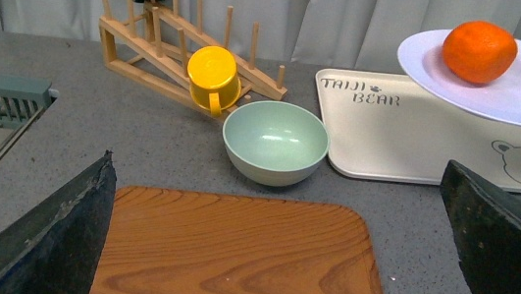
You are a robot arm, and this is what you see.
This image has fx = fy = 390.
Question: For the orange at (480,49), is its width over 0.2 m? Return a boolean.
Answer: false

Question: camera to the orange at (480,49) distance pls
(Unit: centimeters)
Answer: 44.4

